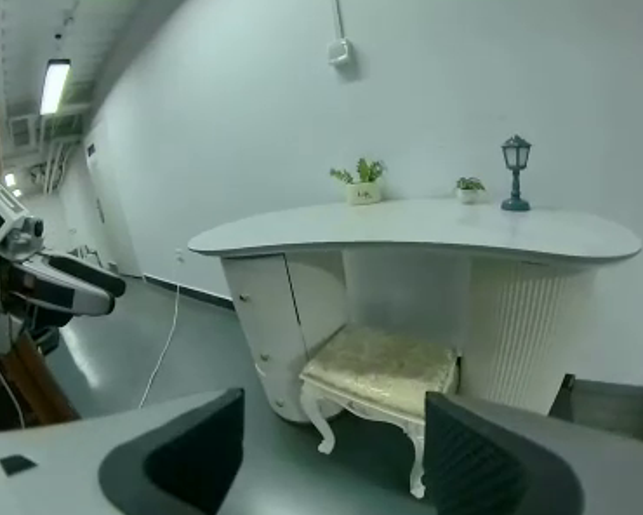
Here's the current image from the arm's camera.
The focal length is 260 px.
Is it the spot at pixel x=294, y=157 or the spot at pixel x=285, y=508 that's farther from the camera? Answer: The spot at pixel x=294, y=157
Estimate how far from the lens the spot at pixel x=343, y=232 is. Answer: 63cm
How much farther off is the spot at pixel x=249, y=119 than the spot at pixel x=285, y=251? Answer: 67cm
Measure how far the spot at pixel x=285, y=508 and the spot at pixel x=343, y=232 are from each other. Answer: 89cm
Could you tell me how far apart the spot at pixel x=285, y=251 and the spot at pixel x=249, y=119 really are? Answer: 103cm
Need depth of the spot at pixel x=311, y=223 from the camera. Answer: 79cm
